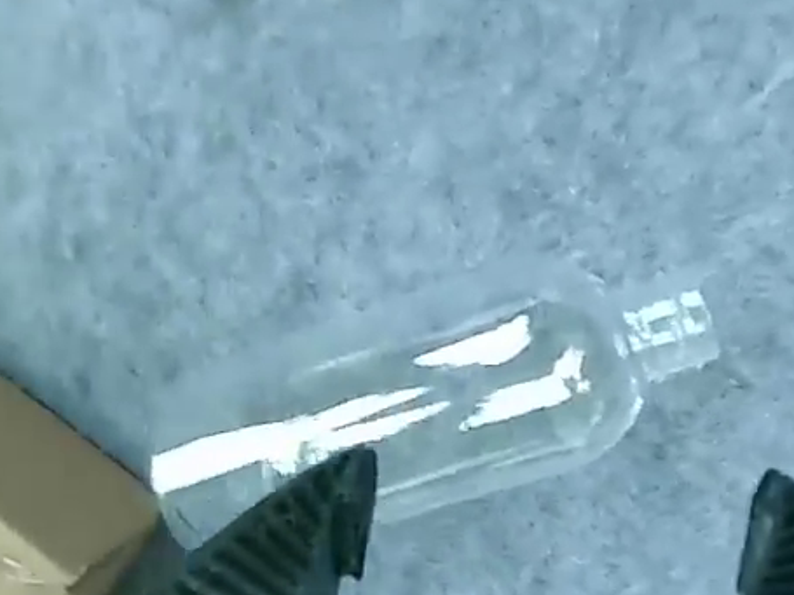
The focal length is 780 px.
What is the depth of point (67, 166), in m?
0.183
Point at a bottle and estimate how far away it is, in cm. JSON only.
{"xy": [498, 377], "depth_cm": 17.5}
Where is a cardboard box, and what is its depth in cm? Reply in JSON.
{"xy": [6, 526], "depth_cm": 16.1}
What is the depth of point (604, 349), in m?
0.168
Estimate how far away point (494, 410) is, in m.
0.176
